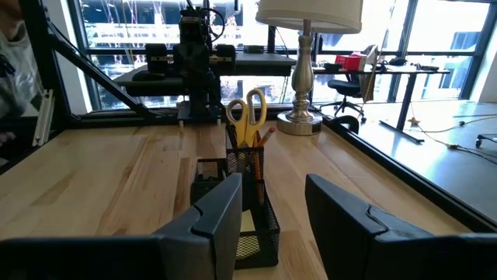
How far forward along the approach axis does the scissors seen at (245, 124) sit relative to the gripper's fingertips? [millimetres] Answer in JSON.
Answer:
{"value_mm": 293}
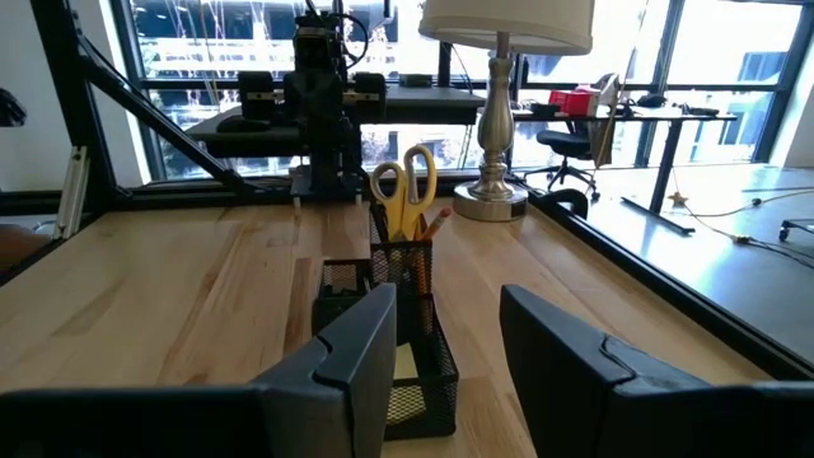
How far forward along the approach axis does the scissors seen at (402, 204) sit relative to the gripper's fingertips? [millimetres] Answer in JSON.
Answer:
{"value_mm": 293}
